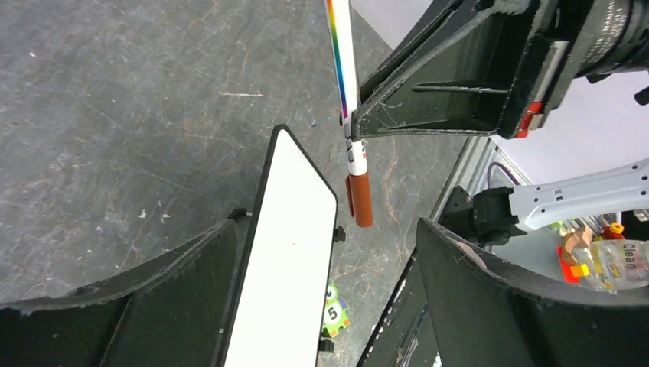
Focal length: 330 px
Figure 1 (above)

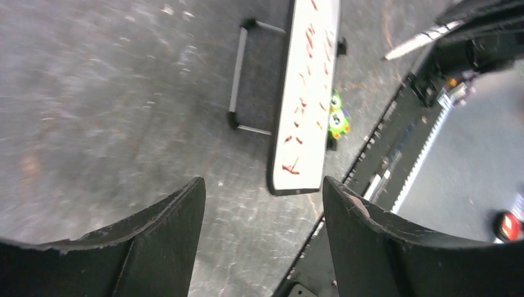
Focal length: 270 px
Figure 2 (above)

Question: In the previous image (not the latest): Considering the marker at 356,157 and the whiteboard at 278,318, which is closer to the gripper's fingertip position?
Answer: marker

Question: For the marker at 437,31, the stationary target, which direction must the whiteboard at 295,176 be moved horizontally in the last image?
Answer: right

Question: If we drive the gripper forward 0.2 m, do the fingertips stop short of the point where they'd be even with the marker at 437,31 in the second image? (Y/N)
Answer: N.

